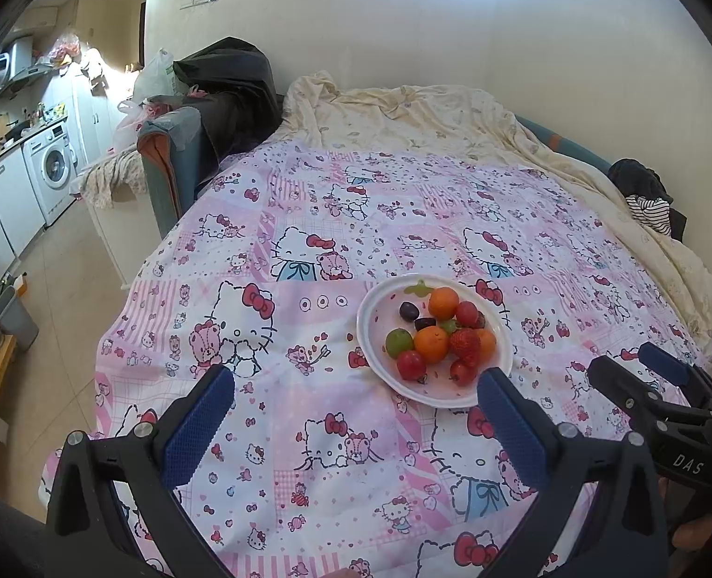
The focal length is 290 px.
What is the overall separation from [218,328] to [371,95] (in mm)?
1394

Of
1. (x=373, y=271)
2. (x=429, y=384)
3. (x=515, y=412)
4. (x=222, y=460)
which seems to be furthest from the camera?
(x=373, y=271)

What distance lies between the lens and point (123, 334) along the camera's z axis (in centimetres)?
24.9

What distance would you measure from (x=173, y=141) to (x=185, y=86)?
72.9 cm

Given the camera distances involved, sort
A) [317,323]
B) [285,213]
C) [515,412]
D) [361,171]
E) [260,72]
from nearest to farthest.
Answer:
[515,412]
[317,323]
[285,213]
[361,171]
[260,72]

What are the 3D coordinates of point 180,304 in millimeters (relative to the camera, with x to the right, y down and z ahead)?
(-214, 19, 303)

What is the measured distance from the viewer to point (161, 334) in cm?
27.3

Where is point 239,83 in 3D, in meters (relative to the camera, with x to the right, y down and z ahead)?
(-0.444, -0.786, 0.824)

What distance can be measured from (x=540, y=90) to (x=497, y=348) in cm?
151.9

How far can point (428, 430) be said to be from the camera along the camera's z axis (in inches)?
10.24

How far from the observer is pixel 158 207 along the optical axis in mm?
439

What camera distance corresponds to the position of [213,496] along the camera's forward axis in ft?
0.56

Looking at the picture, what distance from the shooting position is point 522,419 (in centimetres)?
6.9

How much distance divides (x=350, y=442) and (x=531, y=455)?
8.09 inches

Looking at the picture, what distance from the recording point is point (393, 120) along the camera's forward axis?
1194 millimetres

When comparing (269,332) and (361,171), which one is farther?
(361,171)

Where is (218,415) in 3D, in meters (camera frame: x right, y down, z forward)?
(-0.051, 0.047, 0.091)

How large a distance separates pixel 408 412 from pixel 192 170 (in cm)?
54.7

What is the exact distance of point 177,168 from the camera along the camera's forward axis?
40.4cm

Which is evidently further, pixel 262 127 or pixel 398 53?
pixel 398 53

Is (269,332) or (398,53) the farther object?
(398,53)

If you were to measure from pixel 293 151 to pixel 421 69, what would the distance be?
1163mm

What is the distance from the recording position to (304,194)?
0.52 metres
